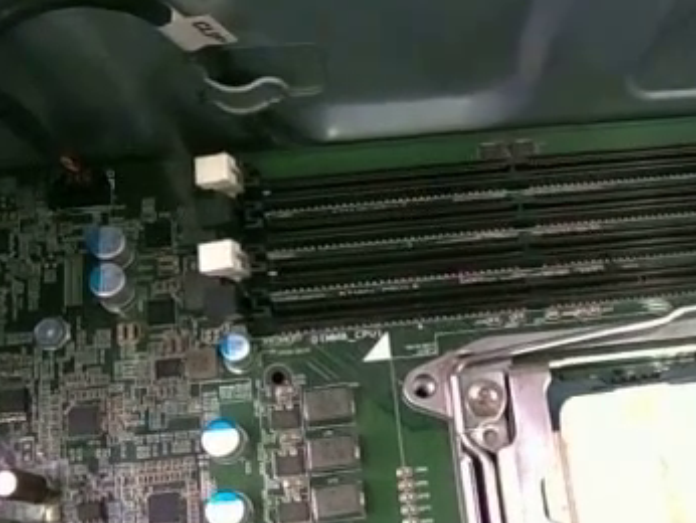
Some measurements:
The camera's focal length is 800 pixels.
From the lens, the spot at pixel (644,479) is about 6.4 in away.
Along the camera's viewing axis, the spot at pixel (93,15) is 6.0 in out.
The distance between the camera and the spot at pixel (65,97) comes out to 6.8 in.
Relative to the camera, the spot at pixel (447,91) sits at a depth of 7.5 in.
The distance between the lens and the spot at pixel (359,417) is 6.9 in.
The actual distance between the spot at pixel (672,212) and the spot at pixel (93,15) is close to 5.3 in.
